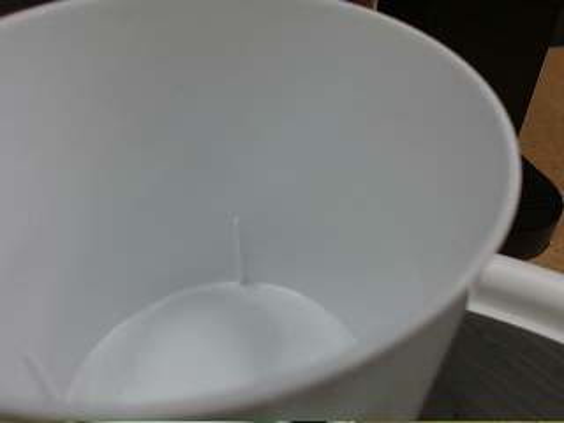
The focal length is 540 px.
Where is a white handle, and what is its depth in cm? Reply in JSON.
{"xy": [529, 282], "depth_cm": 14.8}
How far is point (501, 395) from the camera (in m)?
0.13
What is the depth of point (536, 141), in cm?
57.7
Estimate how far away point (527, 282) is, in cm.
14.8
